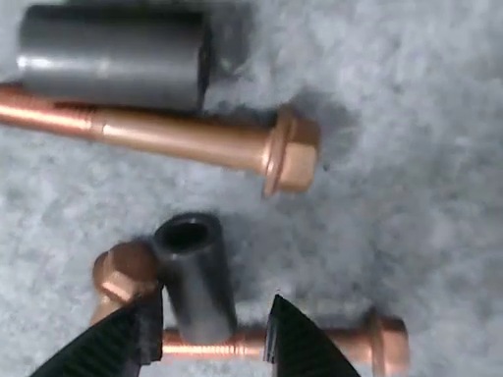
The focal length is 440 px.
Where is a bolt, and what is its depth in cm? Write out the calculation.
Position in the image: (281, 152)
Endpoints: (37, 130), (317, 155)
Span in the image = √((317 - 37)² + (155 - 130)²) = 281 px
Physical span ≈ 6.5 cm
Distance = focal length · physical span / span in the image = 440 · 6.5 / 281 = 10.2 cm
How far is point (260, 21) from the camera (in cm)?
9.2
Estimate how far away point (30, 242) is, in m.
0.136
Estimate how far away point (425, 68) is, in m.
0.093
